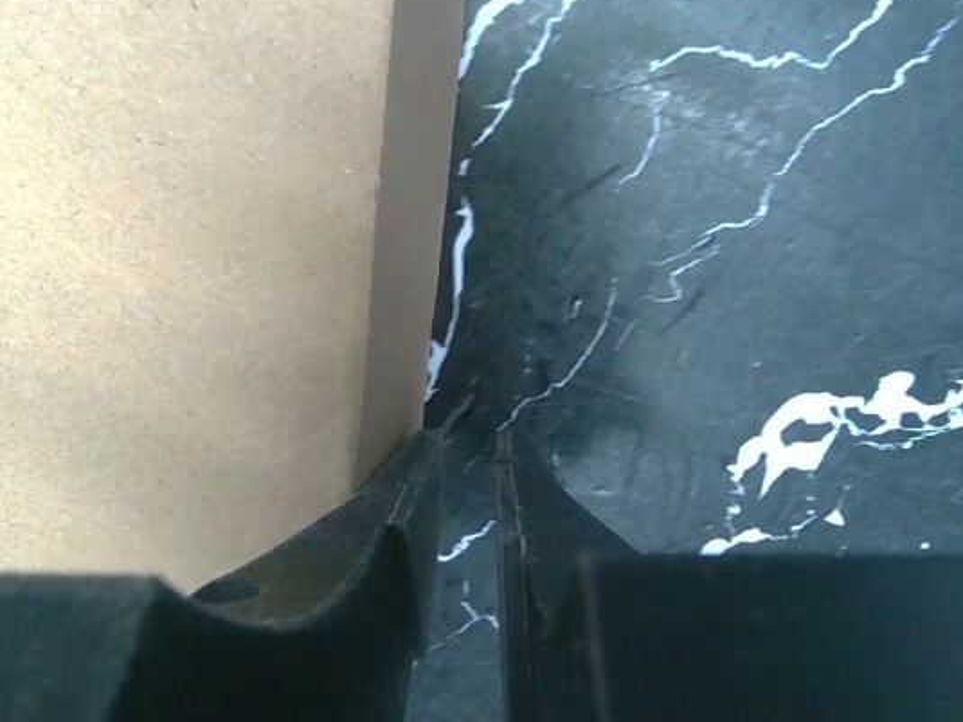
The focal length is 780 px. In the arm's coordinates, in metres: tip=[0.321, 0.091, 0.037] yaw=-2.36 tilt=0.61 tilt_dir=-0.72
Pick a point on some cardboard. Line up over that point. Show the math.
Cardboard: pixel (92, 168)
Going straight down, the gripper lands at: (472, 408)
Error right in the image ≈ -0.064 m
Error up in the image ≈ 0.052 m
Image right, in the arm's axes = (cos(yaw), sin(yaw)) = (cos(-2.36), sin(-2.36)) = (-0.710, -0.704)
Image up, in the arm's axes = (-sin(yaw), cos(yaw)) = (0.704, -0.710)
Move = error right · image right + error up · image up = -0.064 · (-0.710, -0.704) + 0.052 · (0.704, -0.710) = (0.082, 0.008) m
Goal = tip + move = (0.321, 0.091) + (0.082, 0.008) = (0.403, 0.099) m
Distance to move = √(0.082² + 0.008²) = 0.082 m
Lined up already (within 0.02 m)? 0.082 ≥ 0.02, so no
